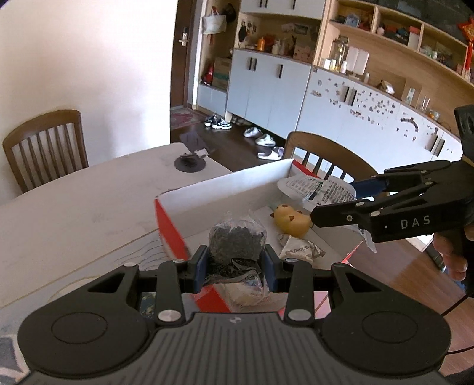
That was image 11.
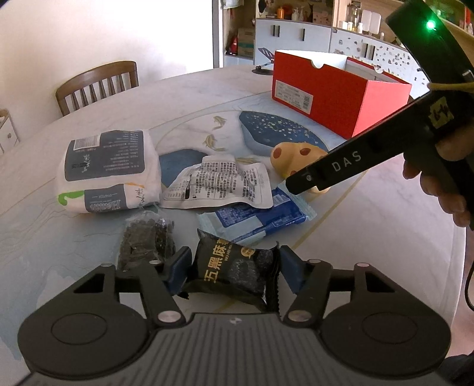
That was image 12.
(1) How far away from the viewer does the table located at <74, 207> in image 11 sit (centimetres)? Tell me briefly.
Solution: Estimated at 38.2 centimeters.
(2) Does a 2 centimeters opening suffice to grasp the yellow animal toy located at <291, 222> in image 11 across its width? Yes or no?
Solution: no
